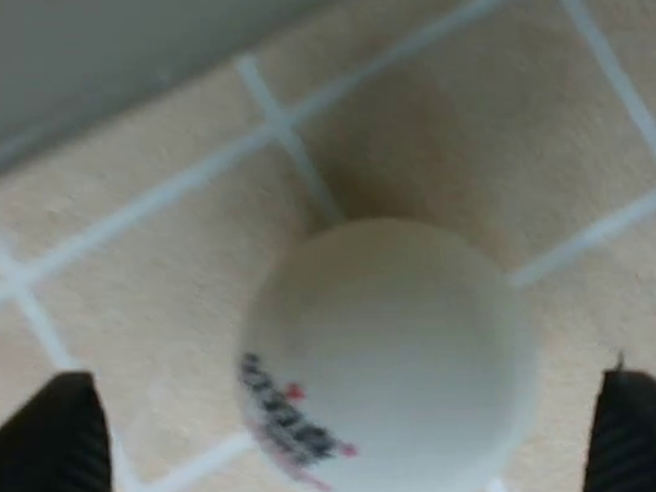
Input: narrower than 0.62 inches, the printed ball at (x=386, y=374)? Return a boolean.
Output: False
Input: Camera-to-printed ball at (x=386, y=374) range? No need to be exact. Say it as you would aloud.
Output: Five inches
